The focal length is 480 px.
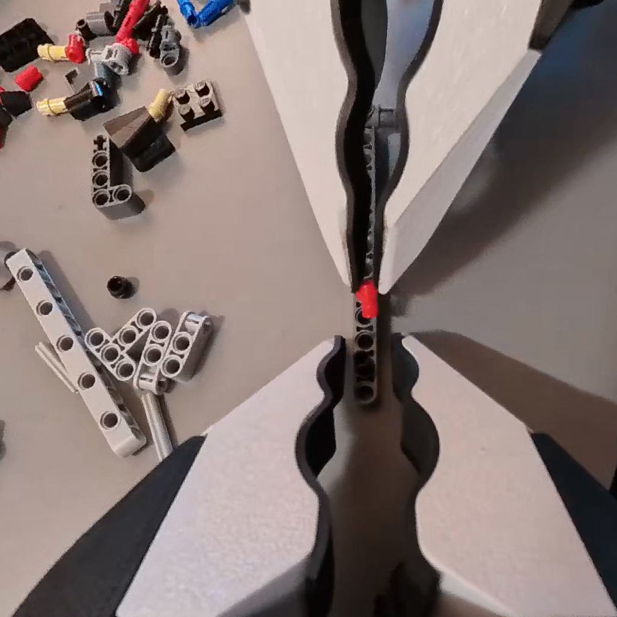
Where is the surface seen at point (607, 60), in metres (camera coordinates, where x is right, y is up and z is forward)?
(0.106, 0.084, 0.173)

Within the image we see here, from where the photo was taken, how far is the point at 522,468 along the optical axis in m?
0.08

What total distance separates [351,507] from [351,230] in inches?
3.11

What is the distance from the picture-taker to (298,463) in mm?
85

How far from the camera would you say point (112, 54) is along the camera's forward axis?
0.727 ft

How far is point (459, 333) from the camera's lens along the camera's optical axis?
14.9 centimetres

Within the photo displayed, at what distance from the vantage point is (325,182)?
0.12 meters

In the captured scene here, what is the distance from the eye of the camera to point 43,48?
0.23 m

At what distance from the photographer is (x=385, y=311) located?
158 mm

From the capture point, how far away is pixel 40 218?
0.21m

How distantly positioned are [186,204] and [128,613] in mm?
152

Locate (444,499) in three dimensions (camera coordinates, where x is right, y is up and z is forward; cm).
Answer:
(2.3, -3.2, 7.4)

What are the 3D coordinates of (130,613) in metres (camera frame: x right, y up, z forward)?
(-0.023, -0.040, 0.061)

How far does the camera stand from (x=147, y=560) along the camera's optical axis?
69 mm
